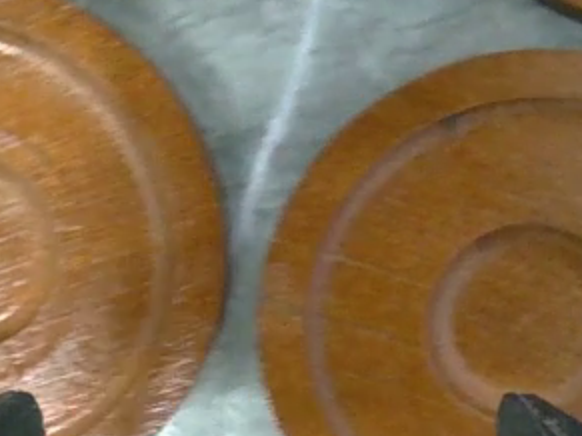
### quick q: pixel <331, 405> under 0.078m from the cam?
No

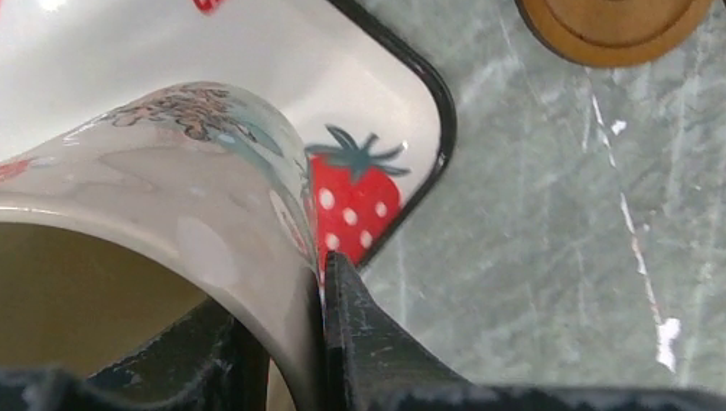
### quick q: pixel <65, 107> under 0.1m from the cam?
No

